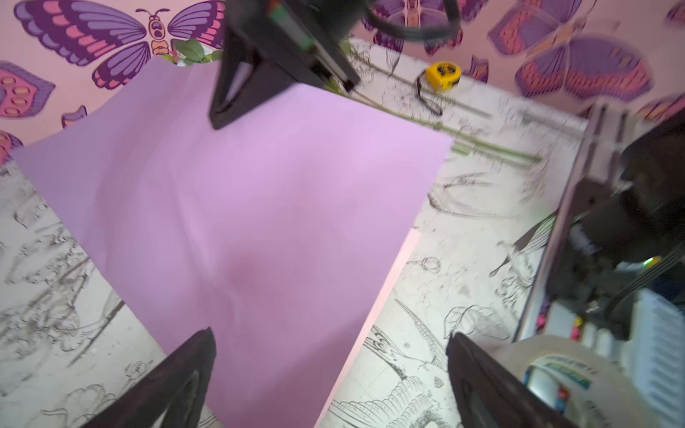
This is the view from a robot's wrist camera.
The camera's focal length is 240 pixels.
Camera distance of point (411,254)?
Answer: 295 mm or so.
Camera distance of point (346,257)?
Answer: 141 mm or so.
Camera distance of point (391,67)?
Answer: 525 mm or so.
Camera distance of point (351,240)?
Answer: 140 mm or so.
Camera distance of point (512,123)?
Answer: 419 mm or so.
Camera distance of point (349,21)?
Answer: 131 mm or so.
